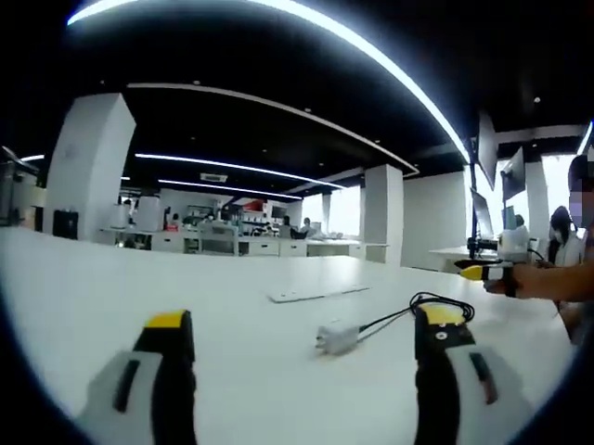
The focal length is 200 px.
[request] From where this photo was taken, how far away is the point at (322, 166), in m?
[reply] 5.051
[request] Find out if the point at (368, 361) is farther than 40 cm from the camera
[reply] No.
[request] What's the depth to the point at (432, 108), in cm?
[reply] 180.8
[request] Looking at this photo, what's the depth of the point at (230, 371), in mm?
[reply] 151
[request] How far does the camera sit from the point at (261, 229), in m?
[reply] 6.047
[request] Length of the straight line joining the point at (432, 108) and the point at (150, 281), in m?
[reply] 3.014
